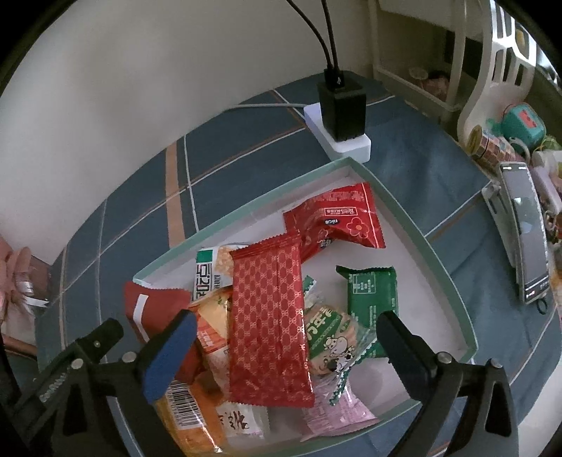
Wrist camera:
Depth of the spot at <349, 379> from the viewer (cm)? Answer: Close to 15 cm.
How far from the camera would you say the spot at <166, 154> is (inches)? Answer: 14 in or so.
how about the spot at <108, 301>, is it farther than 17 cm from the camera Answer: Yes
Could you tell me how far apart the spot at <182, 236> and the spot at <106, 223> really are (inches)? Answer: I get 10 in.
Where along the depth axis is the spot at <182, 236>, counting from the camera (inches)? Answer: 10 in.
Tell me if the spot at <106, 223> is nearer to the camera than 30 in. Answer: Yes
